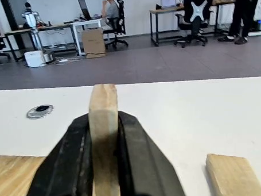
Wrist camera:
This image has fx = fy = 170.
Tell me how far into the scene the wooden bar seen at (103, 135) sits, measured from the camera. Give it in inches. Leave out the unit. 2.9
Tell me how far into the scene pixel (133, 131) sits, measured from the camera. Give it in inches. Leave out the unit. 2.9
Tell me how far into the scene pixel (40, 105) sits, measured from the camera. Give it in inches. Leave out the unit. 13.5
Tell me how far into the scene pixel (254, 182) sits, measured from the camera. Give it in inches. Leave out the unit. 6.3
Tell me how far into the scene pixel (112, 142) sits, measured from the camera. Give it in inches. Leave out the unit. 3.0
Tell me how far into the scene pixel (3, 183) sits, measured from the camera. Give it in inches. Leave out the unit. 6.2
